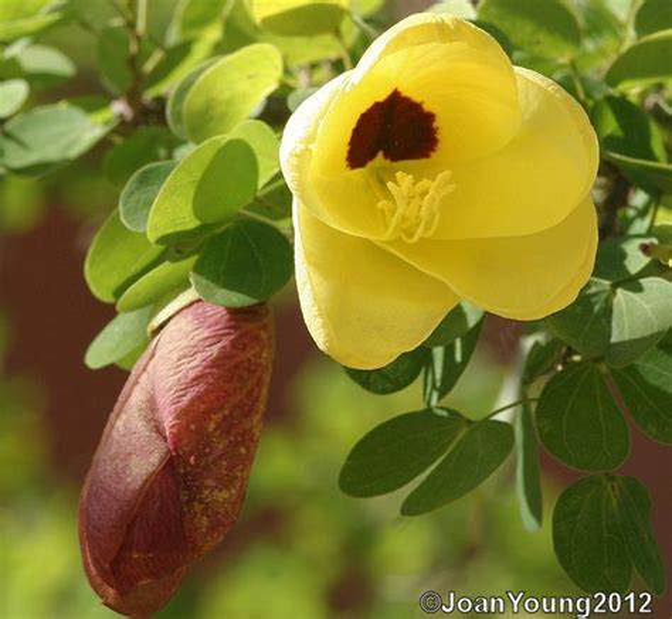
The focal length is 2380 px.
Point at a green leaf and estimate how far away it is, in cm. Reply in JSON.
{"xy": [528, 470], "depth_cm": 40.4}
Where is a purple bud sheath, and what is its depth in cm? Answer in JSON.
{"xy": [176, 453], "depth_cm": 36.7}
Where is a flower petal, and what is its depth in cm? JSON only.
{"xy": [423, 78], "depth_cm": 36.3}
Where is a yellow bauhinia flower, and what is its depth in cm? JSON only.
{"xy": [437, 190], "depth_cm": 36.5}
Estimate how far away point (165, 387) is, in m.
0.372
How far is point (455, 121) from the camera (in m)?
0.373
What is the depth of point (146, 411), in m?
0.373
